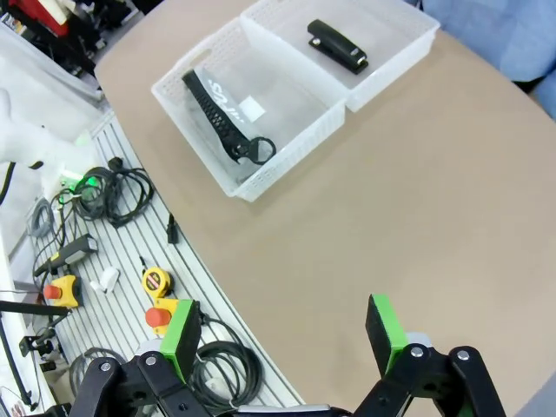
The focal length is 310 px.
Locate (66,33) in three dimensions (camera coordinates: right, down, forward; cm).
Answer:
(-120.5, -103.0, 128.1)

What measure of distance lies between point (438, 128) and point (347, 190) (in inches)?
6.91

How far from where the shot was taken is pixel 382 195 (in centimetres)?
42.9

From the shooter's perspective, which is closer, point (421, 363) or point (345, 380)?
point (421, 363)

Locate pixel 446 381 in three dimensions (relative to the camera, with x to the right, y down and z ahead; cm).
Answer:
(5.5, 5.5, 8.3)

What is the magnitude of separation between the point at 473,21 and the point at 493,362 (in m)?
0.57

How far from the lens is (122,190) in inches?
29.46

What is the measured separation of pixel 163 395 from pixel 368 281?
36.5 centimetres

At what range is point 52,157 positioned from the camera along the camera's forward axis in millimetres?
666

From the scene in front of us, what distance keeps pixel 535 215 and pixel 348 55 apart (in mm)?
383

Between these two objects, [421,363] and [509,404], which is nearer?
[421,363]

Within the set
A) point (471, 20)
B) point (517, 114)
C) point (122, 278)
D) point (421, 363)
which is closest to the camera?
point (421, 363)

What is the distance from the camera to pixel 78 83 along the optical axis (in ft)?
6.02

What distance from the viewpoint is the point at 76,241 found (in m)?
0.70

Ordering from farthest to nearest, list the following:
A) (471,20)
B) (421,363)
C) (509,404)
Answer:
1. (471,20)
2. (509,404)
3. (421,363)

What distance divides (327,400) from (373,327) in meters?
0.33

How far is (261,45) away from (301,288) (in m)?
0.43

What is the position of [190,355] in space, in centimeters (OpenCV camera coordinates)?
(-3.5, 5.6, 11.4)

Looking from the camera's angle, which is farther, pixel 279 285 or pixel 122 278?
pixel 122 278

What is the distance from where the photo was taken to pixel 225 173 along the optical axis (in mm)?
465

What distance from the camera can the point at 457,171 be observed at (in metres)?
0.40

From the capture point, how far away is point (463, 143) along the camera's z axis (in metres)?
0.41

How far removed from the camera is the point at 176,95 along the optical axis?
554 millimetres
